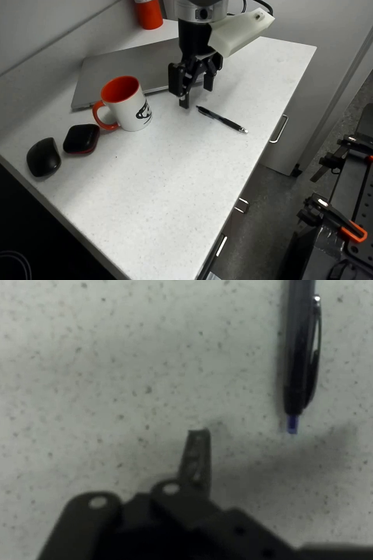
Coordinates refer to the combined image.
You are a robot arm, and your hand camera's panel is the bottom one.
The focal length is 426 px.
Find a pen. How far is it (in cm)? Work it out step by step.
Location: (302, 331)
Edges: (286, 308), (320, 309)
Apparent span = √((320 - 286)² + (309 - 308)²) = 34 px
True span ≈ 1.5 cm
Depth = focal length · true span / apparent span = 426 · 1.5 / 34 = 18.8 cm
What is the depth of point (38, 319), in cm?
16.3
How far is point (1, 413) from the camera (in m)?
0.173
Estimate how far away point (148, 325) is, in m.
0.171
